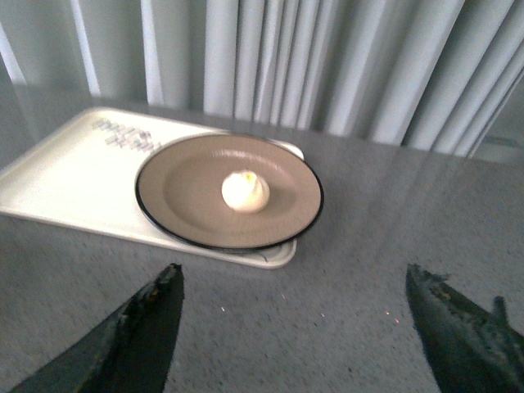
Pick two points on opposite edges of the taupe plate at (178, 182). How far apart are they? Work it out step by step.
Physical size: about 22.1 cm
Edges: (136, 193), (322, 193)
Apparent size = 322 - 136 = 186 px
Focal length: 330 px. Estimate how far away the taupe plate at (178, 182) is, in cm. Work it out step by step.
Depth = focal length * physical size / apparent size = 330 * 22.1 / 186 = 39.2 cm
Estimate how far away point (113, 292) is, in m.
0.317
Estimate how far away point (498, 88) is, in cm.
54.8
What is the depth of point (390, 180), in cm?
55.3
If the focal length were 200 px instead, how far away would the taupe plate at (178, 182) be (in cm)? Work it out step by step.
Depth = focal length * physical size / apparent size = 200 * 22.1 / 186 = 23.8 cm
